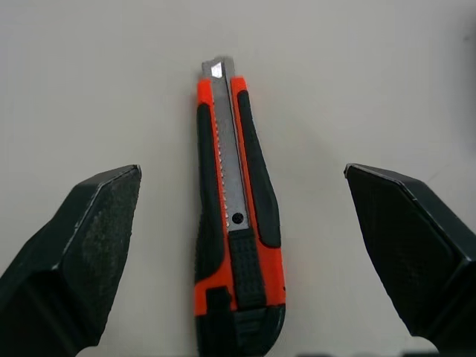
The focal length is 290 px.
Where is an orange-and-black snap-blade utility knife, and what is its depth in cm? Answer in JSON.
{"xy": [240, 290], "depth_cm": 11.7}
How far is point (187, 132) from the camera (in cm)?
17.1
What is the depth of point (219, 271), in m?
0.121
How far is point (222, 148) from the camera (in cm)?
15.0
